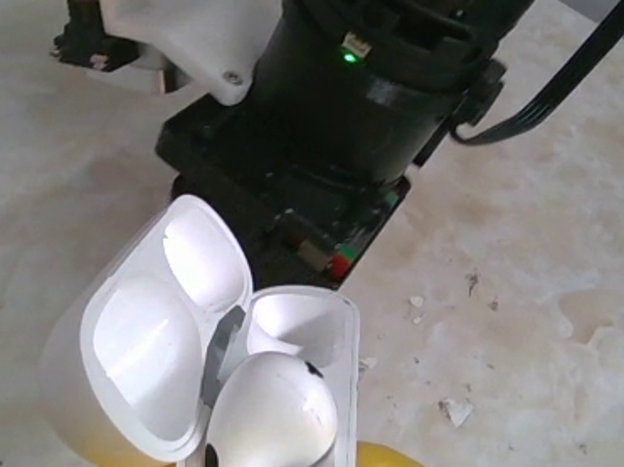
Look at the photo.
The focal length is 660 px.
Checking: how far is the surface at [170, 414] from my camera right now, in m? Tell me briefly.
Measured from the camera, the surface at [170, 414] is 0.078 meters away.
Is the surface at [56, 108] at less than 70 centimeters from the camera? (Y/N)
Y
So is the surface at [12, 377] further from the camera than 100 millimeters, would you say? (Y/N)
Y
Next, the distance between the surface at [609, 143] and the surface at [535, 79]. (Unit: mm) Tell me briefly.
The surface at [609, 143] and the surface at [535, 79] are 73 millimeters apart.
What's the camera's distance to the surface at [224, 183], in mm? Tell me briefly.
The distance from the camera to the surface at [224, 183] is 182 millimeters.
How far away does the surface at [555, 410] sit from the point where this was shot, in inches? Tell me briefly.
In this image, the depth of the surface at [555, 410] is roughly 12.2 inches.
